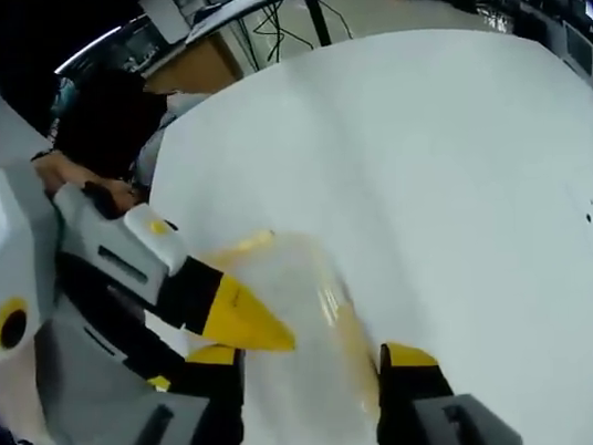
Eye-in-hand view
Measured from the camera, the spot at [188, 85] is 128.3 cm away.
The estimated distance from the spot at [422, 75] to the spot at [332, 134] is 19.0 cm.
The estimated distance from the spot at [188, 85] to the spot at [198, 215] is 150.9 cm.
